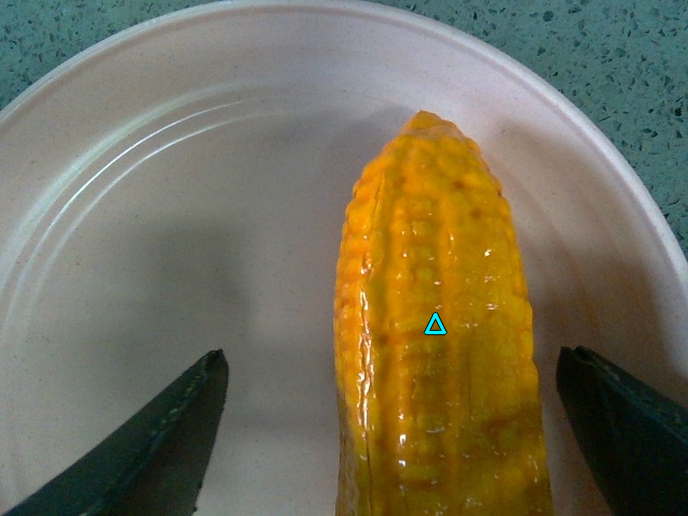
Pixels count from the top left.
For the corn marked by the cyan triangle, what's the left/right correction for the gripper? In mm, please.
Right 9 millimetres.
